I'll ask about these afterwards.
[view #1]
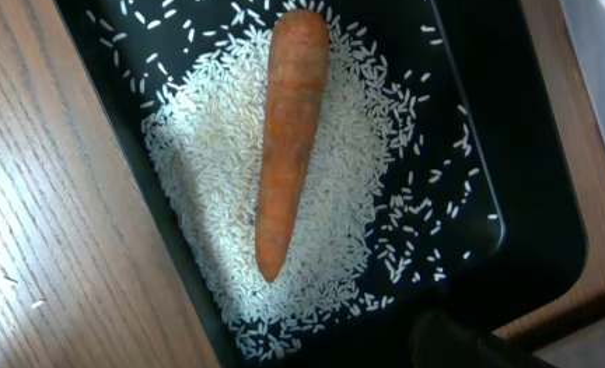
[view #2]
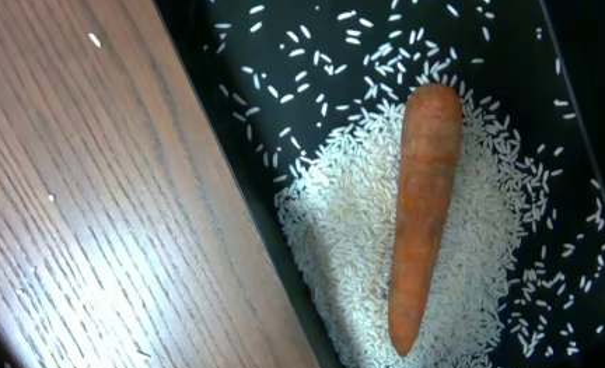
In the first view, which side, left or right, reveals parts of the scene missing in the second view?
right
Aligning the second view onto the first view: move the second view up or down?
up
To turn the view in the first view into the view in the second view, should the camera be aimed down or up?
up
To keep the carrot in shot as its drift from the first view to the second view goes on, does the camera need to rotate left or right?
right
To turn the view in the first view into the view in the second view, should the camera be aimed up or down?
up
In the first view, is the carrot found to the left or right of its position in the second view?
left
